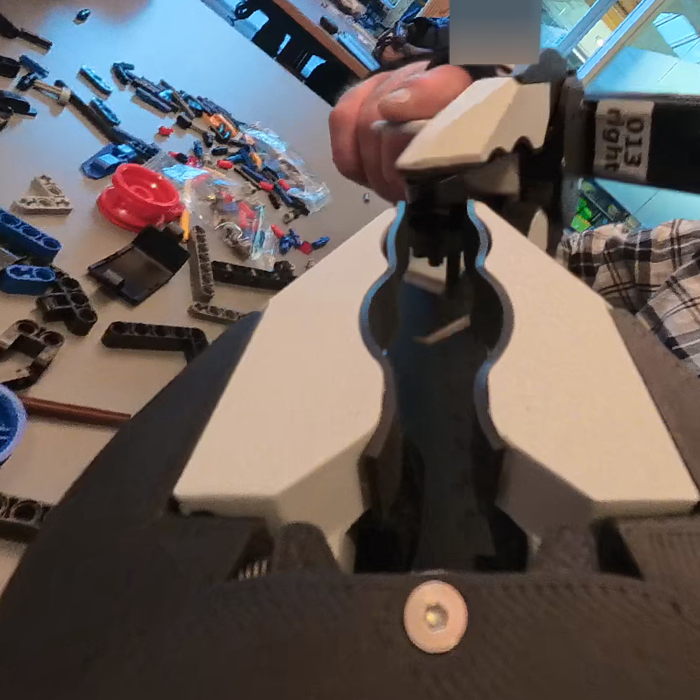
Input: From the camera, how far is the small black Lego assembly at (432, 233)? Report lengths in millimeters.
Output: 142 mm
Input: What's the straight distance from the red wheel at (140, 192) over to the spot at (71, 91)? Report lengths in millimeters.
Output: 98 mm
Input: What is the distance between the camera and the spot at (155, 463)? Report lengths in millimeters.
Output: 77 mm
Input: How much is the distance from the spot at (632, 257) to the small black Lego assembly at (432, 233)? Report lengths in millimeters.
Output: 354 mm
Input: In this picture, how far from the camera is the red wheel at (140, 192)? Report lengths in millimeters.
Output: 274 mm
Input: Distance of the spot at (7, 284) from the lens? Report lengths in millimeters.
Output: 207 mm
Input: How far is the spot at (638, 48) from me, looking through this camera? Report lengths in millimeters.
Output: 3271 mm
